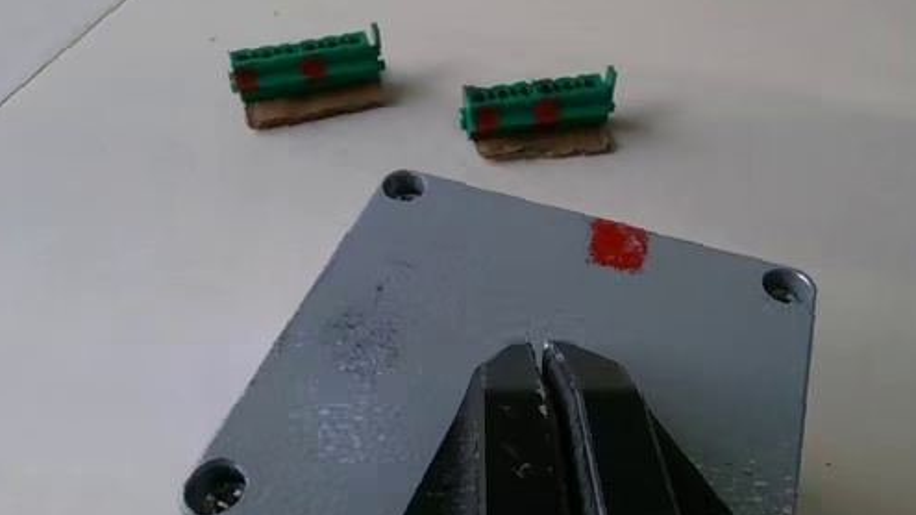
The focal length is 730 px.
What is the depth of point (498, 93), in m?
0.213
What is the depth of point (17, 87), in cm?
22.5
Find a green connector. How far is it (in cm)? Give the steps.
Location: (328, 63)
Edges: (229, 80), (380, 50)
Size in the image = sqrt((380 - 229)^2 + (80 - 50)^2) = 154 px
Physical size: about 4.6 cm
Depth = focal length * physical size / size in the image = 730 * 4.6 / 154 = 21.8 cm
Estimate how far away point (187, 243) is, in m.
0.186
